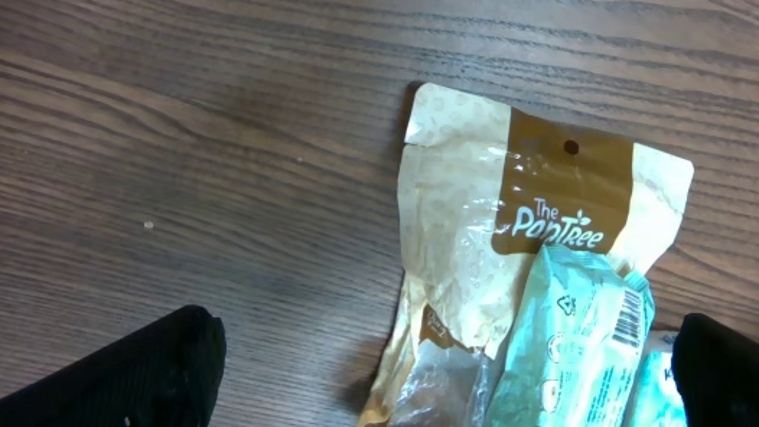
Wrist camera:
Prompt: If I rotate the picture 270 degrees clockwise, is the gripper above or below the teal packet at pixel (585, 316)?
Response: below

Prompt: Suppose the gripper grabbed at its current spot and missed the teal packet at pixel (585, 316); from the camera's view, was the miss to the right or left of the teal packet at pixel (585, 316)?
Response: left

